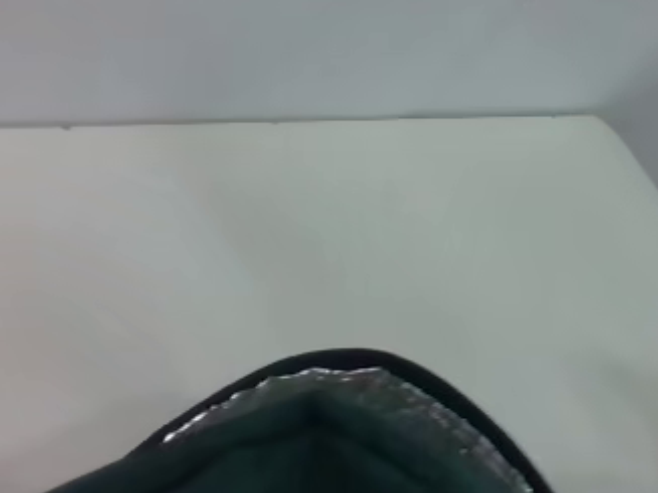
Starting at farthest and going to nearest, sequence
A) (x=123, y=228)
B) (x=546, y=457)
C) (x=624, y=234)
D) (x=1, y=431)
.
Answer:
(x=624, y=234) > (x=546, y=457) > (x=123, y=228) > (x=1, y=431)

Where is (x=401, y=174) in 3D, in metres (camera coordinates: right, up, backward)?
(0.039, 0.039, -0.659)

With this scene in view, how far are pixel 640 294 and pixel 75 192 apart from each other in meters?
0.402

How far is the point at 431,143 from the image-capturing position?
0.701m

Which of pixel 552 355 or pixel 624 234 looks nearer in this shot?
pixel 552 355

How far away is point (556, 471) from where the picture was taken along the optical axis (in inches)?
23.18

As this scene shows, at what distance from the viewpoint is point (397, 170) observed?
0.660 metres

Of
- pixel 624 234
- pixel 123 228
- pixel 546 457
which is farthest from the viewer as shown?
pixel 624 234

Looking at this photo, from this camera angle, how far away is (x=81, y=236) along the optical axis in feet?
1.578

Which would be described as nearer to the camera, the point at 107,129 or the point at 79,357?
the point at 79,357

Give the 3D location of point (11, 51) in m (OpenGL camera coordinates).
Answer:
(-0.112, 0.069, -0.448)

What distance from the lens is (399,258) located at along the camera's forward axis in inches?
24.08

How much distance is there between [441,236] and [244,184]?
0.431ft

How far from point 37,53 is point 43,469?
15.2 cm

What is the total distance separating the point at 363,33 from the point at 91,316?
0.660 feet

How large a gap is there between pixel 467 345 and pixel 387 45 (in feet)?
0.504

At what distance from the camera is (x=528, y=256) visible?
0.696 metres

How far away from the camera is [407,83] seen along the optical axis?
2.153 feet

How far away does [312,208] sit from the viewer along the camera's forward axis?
0.589 m

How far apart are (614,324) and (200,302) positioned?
308mm

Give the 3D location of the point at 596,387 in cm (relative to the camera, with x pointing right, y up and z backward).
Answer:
(14.6, -7.7, -66.1)

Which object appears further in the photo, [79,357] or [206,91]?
[206,91]

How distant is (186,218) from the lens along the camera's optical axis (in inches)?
20.73
